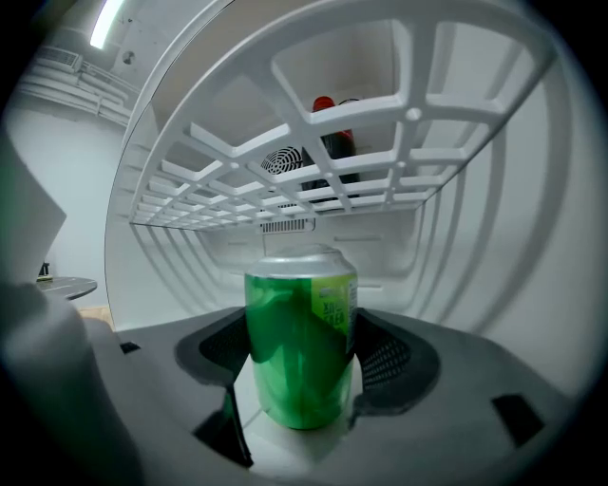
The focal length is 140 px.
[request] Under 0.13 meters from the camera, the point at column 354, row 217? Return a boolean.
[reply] False
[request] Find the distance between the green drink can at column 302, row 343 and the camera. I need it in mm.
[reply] 57
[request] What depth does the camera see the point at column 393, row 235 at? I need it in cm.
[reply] 14.9
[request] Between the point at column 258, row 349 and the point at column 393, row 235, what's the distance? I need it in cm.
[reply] 16.6
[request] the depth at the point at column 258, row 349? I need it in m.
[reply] 0.064
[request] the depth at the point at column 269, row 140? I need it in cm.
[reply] 5.2
